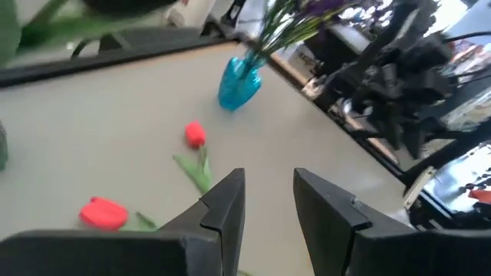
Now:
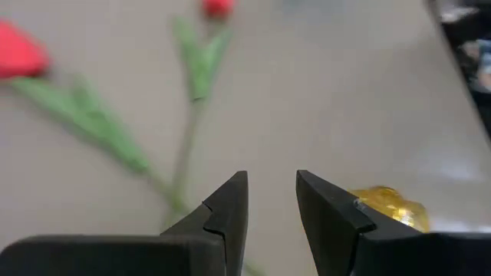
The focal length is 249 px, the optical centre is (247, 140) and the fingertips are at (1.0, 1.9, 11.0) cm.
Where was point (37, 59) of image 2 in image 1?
[122, 218]
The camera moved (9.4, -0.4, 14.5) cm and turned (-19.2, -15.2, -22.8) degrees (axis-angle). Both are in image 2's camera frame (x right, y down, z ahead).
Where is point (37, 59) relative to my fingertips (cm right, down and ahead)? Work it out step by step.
Match in image 1: (122, 218)
Lens distortion: small
Without the rotation = (122, 218) rotated by (19.2, 15.2, 22.8) degrees = (195, 95)
Shift in x = 195 − 37 = 158 px
Pixels from centre = 195 − 247 = -52 px
Depth = (focal length × move right − pixels from centre × move ahead) ÷ shift = (249 × 9.4 − (-52) × 14.5) ÷ 158 = (2340.6 − (-754)) ÷ 158 = 3094.6 ÷ 158 = 19.6 cm
Right of the camera ≈ -16.8 cm
Down from the camera ≈ -6.5 cm
Offset = (right, down, depth) − fingertips = (-16.8, -6.5, 19.6) − (1.0, 1.9, 11.0) = (-17.8, -8.4, 8.6) cm
Is that point where the fingertips would close? no
